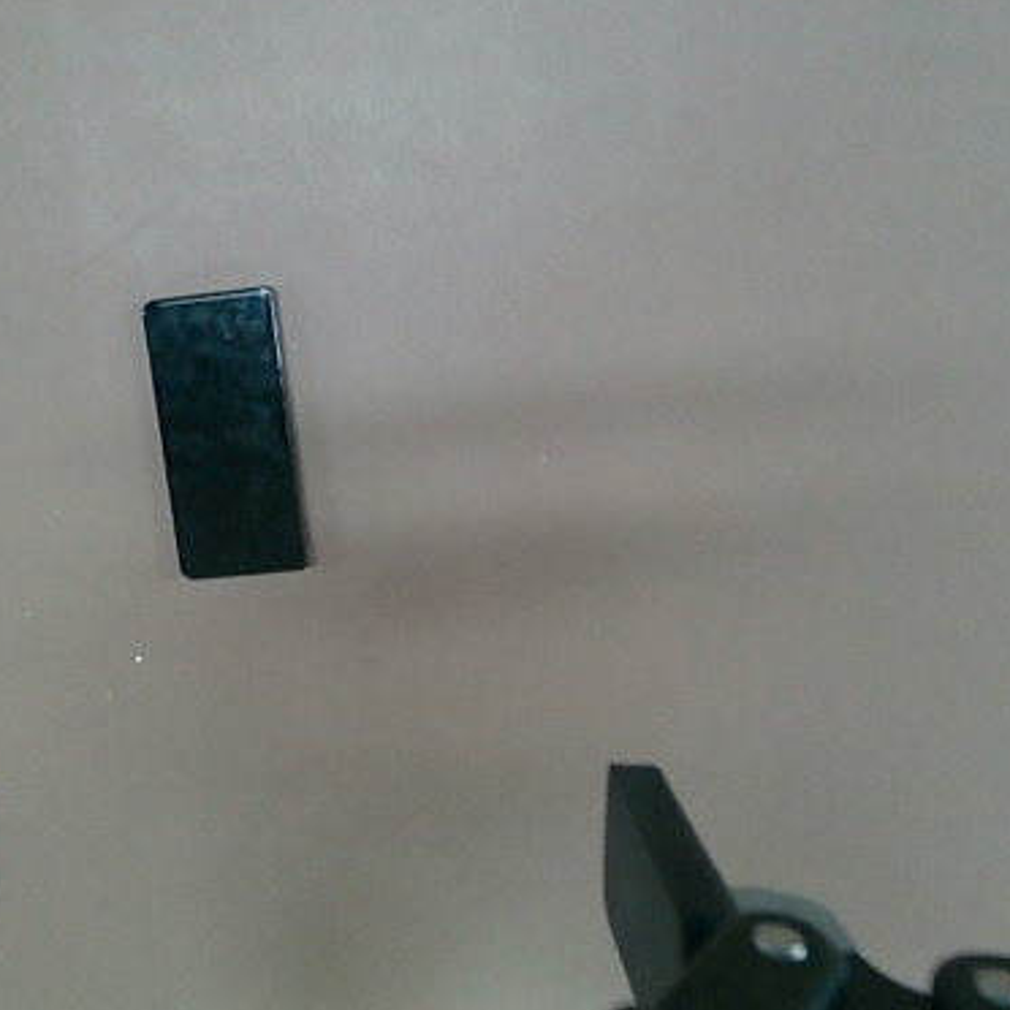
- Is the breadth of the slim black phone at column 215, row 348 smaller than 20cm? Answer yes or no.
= Yes
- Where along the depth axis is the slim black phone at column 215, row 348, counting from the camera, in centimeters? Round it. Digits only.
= 57
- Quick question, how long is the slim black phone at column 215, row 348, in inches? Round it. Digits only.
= 6
